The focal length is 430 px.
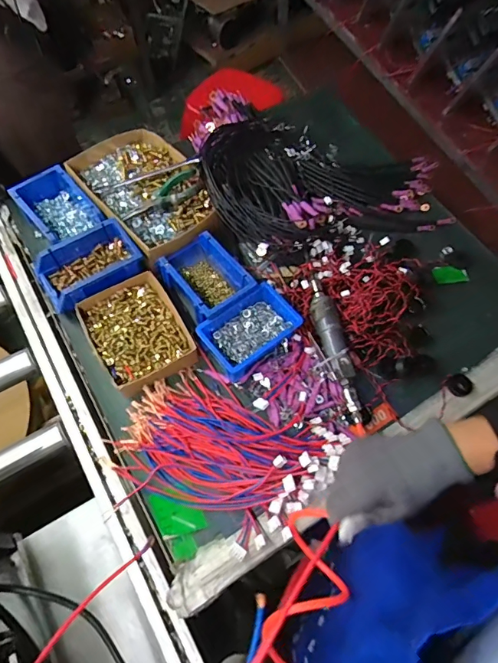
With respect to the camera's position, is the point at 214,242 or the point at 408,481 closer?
the point at 408,481

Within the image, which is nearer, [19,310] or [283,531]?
[283,531]

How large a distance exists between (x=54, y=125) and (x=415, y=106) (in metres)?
1.128

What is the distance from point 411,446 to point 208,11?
7.410ft

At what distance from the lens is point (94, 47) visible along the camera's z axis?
186.5 centimetres

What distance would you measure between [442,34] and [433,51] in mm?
62

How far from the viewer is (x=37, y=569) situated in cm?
57.3

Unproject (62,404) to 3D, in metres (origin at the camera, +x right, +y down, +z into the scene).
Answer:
(-0.294, 0.115, 0.675)

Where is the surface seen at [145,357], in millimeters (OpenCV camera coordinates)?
(-159, 39, 656)

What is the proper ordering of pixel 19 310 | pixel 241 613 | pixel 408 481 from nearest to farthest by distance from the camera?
pixel 408 481 → pixel 19 310 → pixel 241 613

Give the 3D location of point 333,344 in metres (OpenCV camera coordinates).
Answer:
(0.133, 0.021, 0.674)

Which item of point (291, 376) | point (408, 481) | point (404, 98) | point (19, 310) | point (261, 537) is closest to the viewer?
point (408, 481)

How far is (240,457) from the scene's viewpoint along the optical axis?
1.993ft

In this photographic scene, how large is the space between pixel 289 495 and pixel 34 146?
3.476ft

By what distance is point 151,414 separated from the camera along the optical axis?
630mm

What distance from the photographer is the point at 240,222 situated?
0.746m

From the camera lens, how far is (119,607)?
55.9 cm

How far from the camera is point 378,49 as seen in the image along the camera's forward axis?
1.499 m

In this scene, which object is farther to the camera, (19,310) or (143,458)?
(19,310)

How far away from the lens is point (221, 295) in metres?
0.739

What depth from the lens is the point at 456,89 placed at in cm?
134.6

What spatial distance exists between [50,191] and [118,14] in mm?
1512

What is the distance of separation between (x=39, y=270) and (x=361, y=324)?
53.6 centimetres
